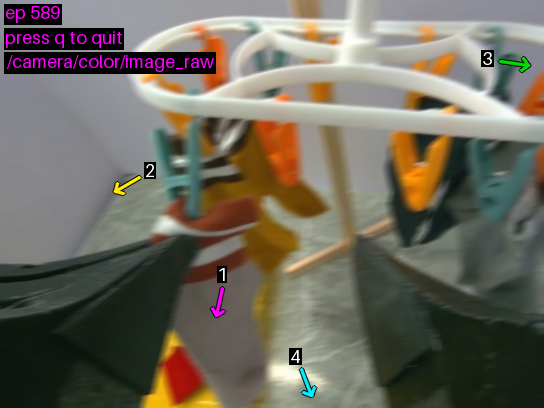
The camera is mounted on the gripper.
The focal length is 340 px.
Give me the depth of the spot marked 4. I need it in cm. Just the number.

52.1

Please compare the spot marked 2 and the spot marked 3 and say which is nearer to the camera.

spot marked 3

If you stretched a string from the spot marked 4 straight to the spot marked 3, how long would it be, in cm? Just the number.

56.1

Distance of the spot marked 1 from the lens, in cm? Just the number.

21.0

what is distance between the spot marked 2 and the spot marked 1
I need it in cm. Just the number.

89.1

